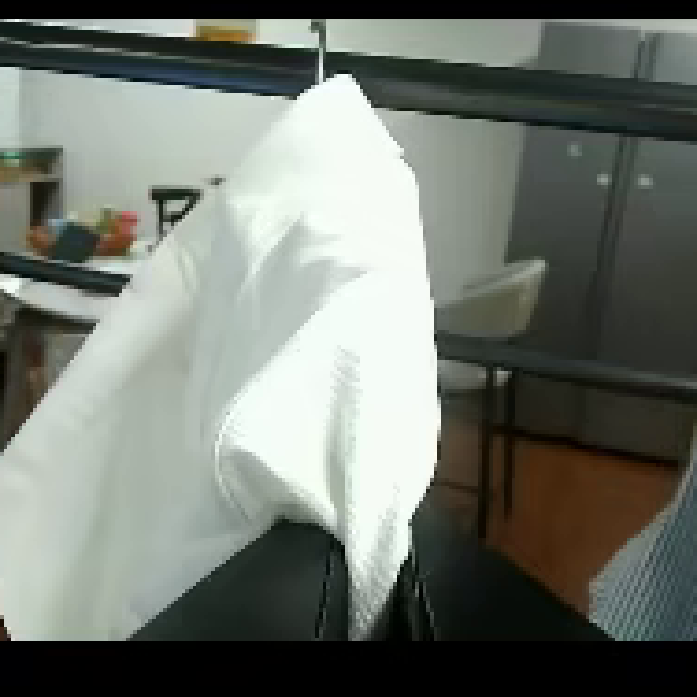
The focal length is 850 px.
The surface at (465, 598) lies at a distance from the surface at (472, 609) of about 0.3 cm.
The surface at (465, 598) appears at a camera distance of 11.9 cm.
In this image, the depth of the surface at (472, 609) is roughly 11.6 cm.
